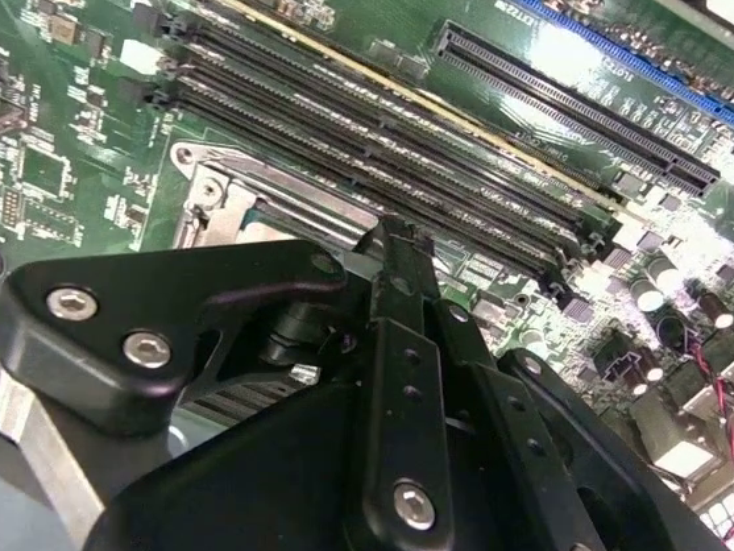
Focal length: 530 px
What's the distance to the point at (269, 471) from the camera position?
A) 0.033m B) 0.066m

B)

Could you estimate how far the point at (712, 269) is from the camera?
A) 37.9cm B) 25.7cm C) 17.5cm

C)

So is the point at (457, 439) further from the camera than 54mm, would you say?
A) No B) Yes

B)

